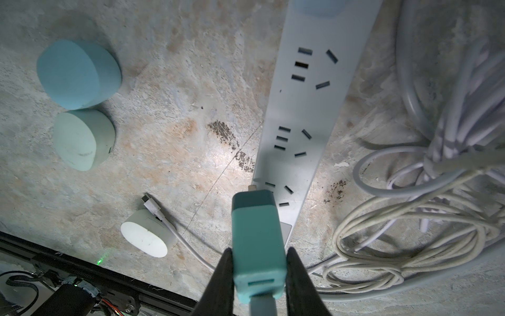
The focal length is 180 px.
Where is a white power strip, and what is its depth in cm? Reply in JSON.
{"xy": [327, 28], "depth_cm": 8.9}
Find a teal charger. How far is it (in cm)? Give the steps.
Location: (260, 270)
Edge pixels: (232, 248), (283, 244)
Size in pixels = √((283 − 232)² + (248 − 244)²) = 51 px
True size ≈ 2.4 cm
Depth = focal length × true size / size in pixels = 180 × 2.4 / 51 = 8.5 cm
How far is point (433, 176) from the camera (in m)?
0.113
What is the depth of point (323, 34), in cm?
9.1
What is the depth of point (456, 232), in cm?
15.7
